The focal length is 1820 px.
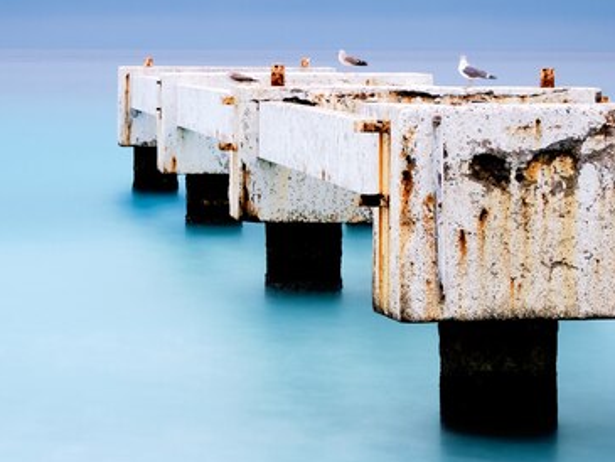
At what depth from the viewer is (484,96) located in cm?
1153

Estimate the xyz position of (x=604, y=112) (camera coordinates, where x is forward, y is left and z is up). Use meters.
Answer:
(7.82, -1.27, 0.51)

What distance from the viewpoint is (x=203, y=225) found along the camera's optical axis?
1797 centimetres

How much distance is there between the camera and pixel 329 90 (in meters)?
11.9

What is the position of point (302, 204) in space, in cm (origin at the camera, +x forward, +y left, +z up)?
(1224, 3, 18)

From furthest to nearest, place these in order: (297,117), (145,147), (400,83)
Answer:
(145,147), (400,83), (297,117)

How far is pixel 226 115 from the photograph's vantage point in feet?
43.2

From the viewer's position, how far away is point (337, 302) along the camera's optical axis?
12.8 meters

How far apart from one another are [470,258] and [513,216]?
258 millimetres

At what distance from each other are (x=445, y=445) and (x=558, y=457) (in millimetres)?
546

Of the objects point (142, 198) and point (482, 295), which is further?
point (142, 198)

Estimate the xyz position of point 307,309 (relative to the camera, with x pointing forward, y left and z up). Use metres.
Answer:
(12.59, 0.00, -0.54)

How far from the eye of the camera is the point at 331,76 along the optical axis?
17.0 m

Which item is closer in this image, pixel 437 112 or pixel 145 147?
pixel 437 112

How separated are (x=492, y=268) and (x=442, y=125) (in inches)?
25.5

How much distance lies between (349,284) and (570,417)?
189 inches

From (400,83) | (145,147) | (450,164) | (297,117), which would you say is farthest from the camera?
(145,147)

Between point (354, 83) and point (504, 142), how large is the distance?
822 centimetres

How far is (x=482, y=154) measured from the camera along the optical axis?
25.1ft

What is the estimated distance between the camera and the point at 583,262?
7.82 metres

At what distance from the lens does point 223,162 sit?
652 inches

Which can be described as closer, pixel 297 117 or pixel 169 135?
pixel 297 117

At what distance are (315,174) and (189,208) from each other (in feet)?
28.5
